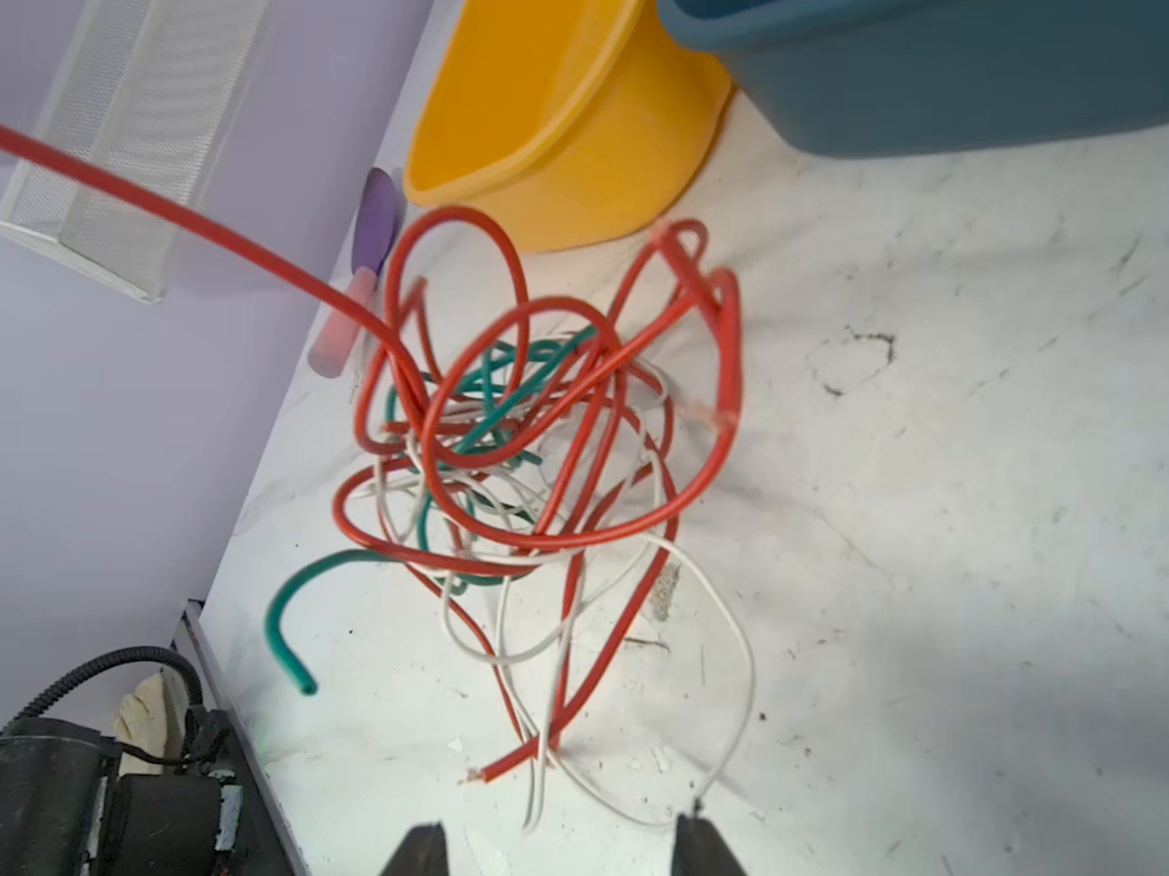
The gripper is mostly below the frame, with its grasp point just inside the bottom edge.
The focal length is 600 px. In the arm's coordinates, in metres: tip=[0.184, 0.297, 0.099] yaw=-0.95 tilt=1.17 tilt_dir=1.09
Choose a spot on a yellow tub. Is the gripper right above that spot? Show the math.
Yellow tub: at (572, 112)
Where the gripper would land: (795, 850)
Offset right in the picture ≈ 0.000 m
Offset up in the picture ≈ 0.201 m
Picture right, in the arm's axes = (cos(yaw), sin(yaw)) = (cos(-0.95), sin(-0.95)) = (0.582, -0.813)
Picture up, in the arm's axes = (-sin(yaw), cos(yaw)) = (0.813, 0.582)
Move = offset right × picture right + offset up × picture up = 0.000 × (0.582, -0.813) + 0.201 × (0.813, 0.582) = (0.163, 0.117) m
New position = tip + move = (0.184, 0.297) + (0.163, 0.117) = (0.347, 0.414) m
Length of the move = √(0.163² + 0.117²) = 0.201 m
Lined up (within 0.02 m)? 0.201 ≥ 0.02, so no
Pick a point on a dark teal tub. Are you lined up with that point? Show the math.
Dark teal tub: at (868, 71)
Where the gripper would land: (795, 850)
Offset right in the picture ≈ 0.073 m
Offset up in the picture ≈ 0.154 m
Picture right, in the arm's axes = (cos(yaw), sin(yaw)) = (cos(-0.95), sin(-0.95)) = (0.582, -0.813)
Picture up, in the arm's axes = (-sin(yaw), cos(yaw)) = (0.813, 0.582)
Move = offset right × picture right + offset up × picture up = 0.073 × (0.582, -0.813) + 0.154 × (0.813, 0.582) = (0.168, 0.030) m
New position = tip + move = (0.184, 0.297) + (0.168, 0.030) = (0.352, 0.327) m
Length of the move = √(0.168² + 0.030²) = 0.171 m
Lined up (within 0.02 m)? 0.171 ≥ 0.02, so no
